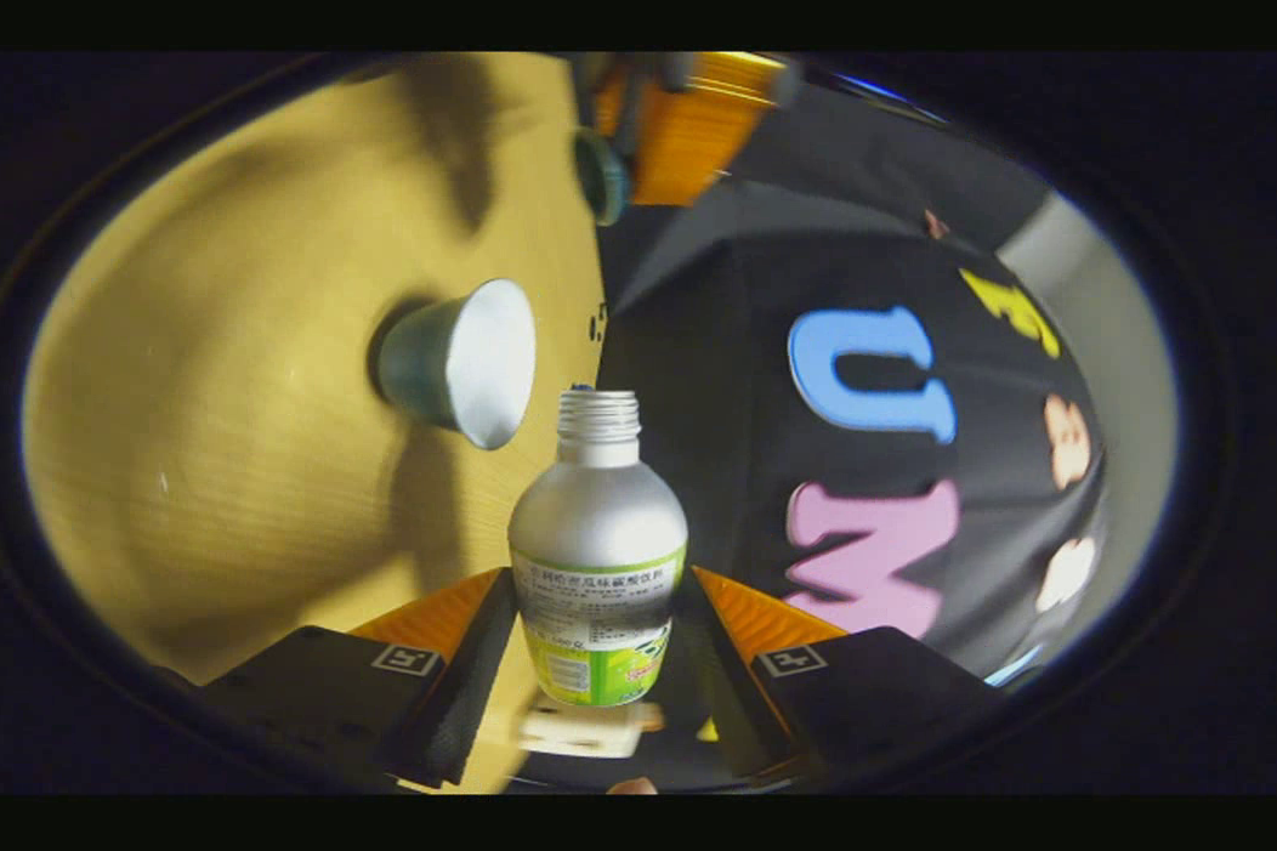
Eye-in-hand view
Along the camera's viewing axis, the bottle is 11 cm out.
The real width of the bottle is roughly 6 cm.
